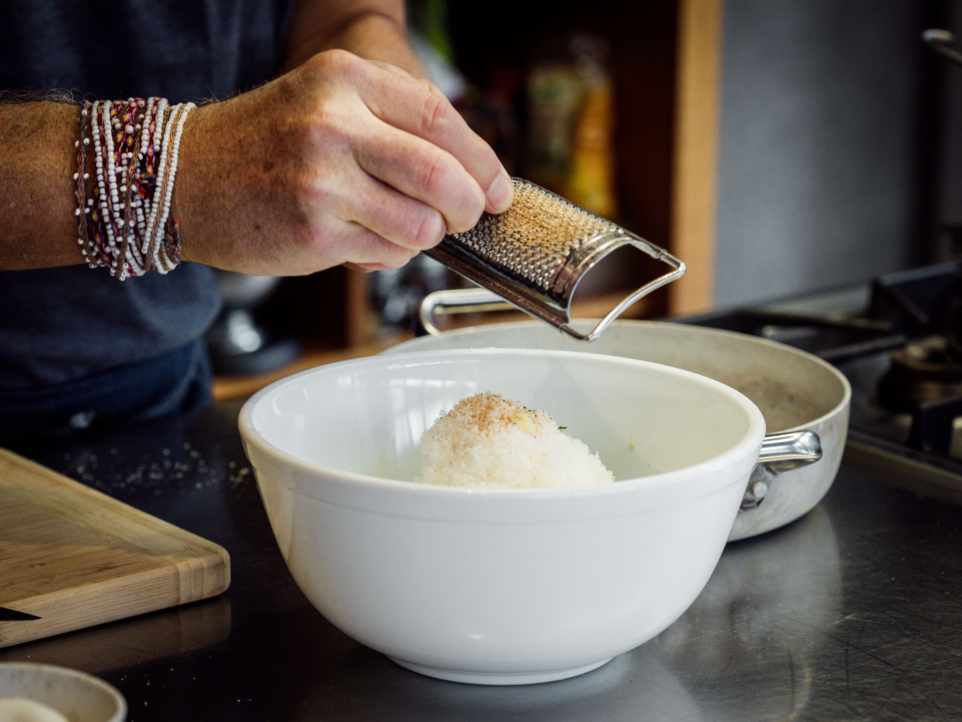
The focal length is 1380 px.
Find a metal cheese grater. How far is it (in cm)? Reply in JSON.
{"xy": [544, 255], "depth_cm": 68.1}
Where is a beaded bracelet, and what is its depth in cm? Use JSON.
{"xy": [130, 184], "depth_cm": 67.7}
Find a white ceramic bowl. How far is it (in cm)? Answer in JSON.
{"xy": [501, 538], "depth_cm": 56.3}
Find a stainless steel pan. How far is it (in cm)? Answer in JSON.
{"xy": [722, 358], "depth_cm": 90.9}
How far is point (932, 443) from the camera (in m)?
0.860
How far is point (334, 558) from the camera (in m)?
0.593
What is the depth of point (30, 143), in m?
0.704
